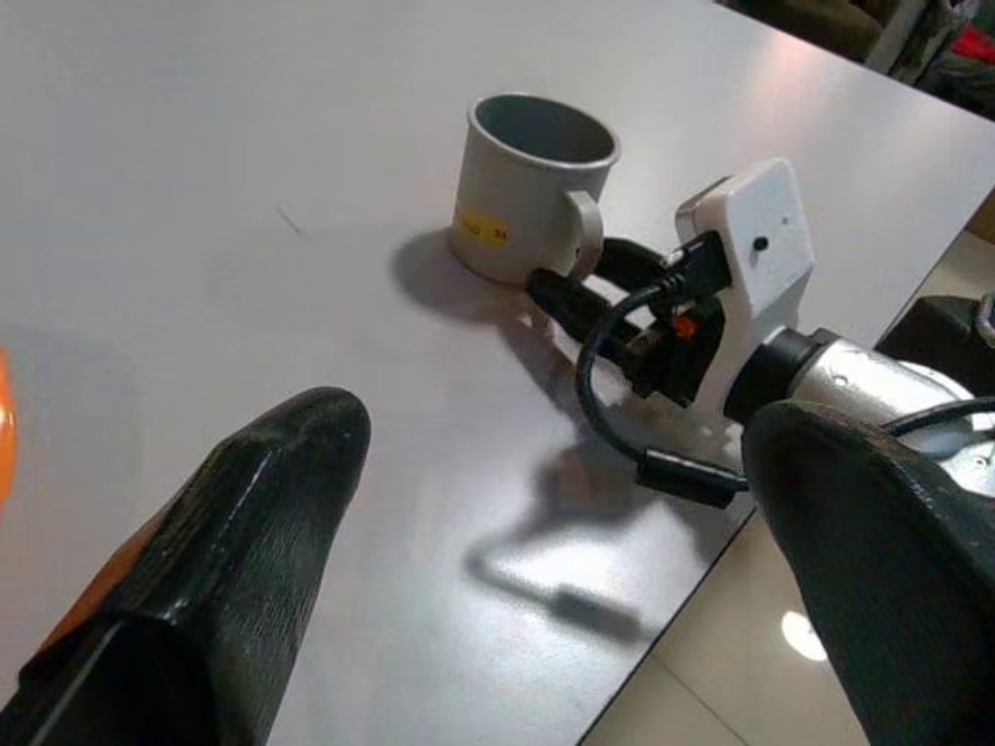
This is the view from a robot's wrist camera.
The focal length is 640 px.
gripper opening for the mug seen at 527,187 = 75 mm
